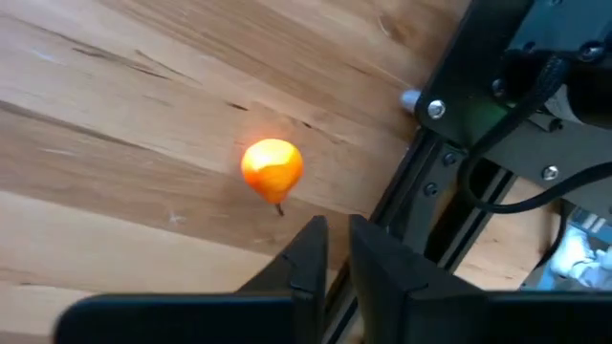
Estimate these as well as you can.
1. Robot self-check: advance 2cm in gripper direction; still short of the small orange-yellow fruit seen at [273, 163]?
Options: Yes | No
Yes
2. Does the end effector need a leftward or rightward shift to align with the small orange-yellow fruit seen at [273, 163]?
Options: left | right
left
